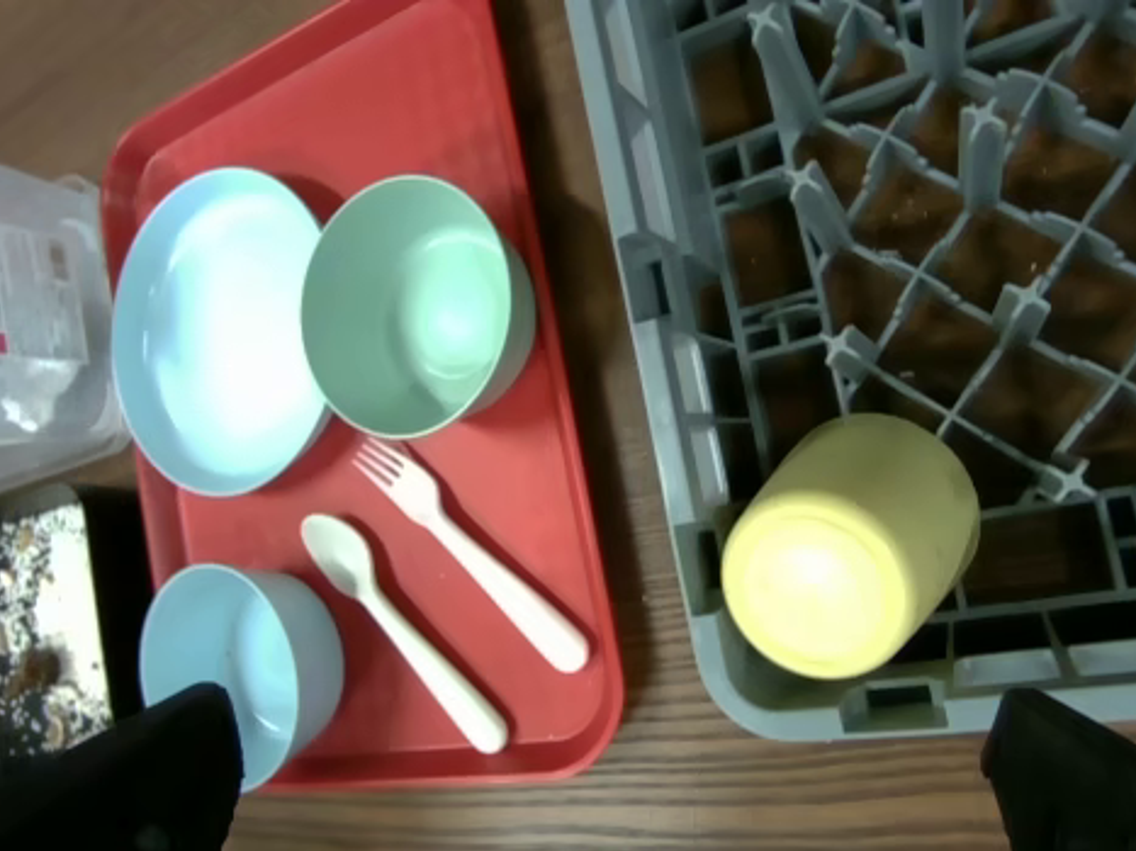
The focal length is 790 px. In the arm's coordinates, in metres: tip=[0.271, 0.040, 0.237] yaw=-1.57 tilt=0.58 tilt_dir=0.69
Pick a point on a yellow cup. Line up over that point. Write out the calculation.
Yellow cup: at (852, 543)
Where the gripper would land: (806, 564)
Error right in the picture ~ 0.012 m
Error up in the picture ~ 0.007 m
Picture right, in the arm's axes = (cos(yaw), sin(yaw)) = (cos(-1.57), sin(-1.57)) = (0.001, -1.000)
Picture up, in the arm's axes = (-sin(yaw), cos(yaw)) = (1.000, 0.001)
Move = error right * picture right + error up * picture up = 0.012 * (0.001, -1.000) + 0.007 * (1.000, 0.001) = (0.007, -0.012) m
Target = tip + move = (0.271, 0.040) + (0.007, -0.012) = (0.278, 0.028) m
Distance to move = sqrt(0.007**2 + (-0.012)**2) = 0.014 m
Lined up to begin with (within 0.02 m)? 0.014 < 0.02, so yes
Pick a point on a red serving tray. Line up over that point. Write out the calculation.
Red serving tray: at (366, 100)
Where the gripper would land: (806, 564)
Error right in the picture ~ -0.254 m
Error up in the picture ~ 0.217 m
Picture right, in the arm's axes = (cos(yaw), sin(yaw)) = (cos(-1.57), sin(-1.57)) = (0.001, -1.000)
Picture up, in the arm's axes = (-sin(yaw), cos(yaw)) = (1.000, 0.001)
Move = error right * picture right + error up * picture up = -0.254 * (0.001, -1.000) + 0.217 * (1.000, 0.001) = (0.217, 0.254) m
Target = tip + move = (0.271, 0.040) + (0.217, 0.254) = (0.488, 0.294) m
Distance to move = sqrt(0.217**2 + 0.254**2) = 0.334 m
Lined up to begin with (within 0.02 m)? 0.334 >= 0.02, so no
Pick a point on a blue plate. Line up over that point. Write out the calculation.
Blue plate: at (220, 397)
Where the gripper would land: (806, 564)
Error right in the picture ~ -0.362 m
Error up in the picture ~ 0.058 m
Picture right, in the arm's axes = (cos(yaw), sin(yaw)) = (cos(-1.57), sin(-1.57)) = (0.001, -1.000)
Picture up, in the arm's axes = (-sin(yaw), cos(yaw)) = (1.000, 0.001)
Move = error right * picture right + error up * picture up = -0.362 * (0.001, -1.000) + 0.058 * (1.000, 0.001) = (0.058, 0.362) m
Target = tip + move = (0.271, 0.040) + (0.058, 0.362) = (0.329, 0.402) m
Distance to move = sqrt(0.058**2 + 0.362**2) = 0.367 m
Lined up to begin with (within 0.02 m)? 0.367 >= 0.02, so no
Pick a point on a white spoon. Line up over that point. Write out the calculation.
White spoon: at (339, 548)
Where the gripper would land: (806, 564)
Error right in the picture ~ -0.262 m
Error up in the picture ~ -0.024 m, after correcting for the viewing angle (in raw pixels, the point is above the landing spot)
Picture right, in the arm's axes = (cos(yaw), sin(yaw)) = (cos(-1.57), sin(-1.57)) = (0.001, -1.000)
Picture up, in the arm's axes = (-sin(yaw), cos(yaw)) = (1.000, 0.001)
Move = error right * picture right + error up * picture up = -0.262 * (0.001, -1.000) + (-0.024) * (1.000, 0.001) = (-0.024, 0.262) m
Target = tip + move = (0.271, 0.040) + (-0.024, 0.262) = (0.247, 0.302) m
Distance to move = sqrt((-0.024)**2 + 0.262**2) = 0.263 m
Lined up to begin with (within 0.02 m)? 0.263 >= 0.02, so no
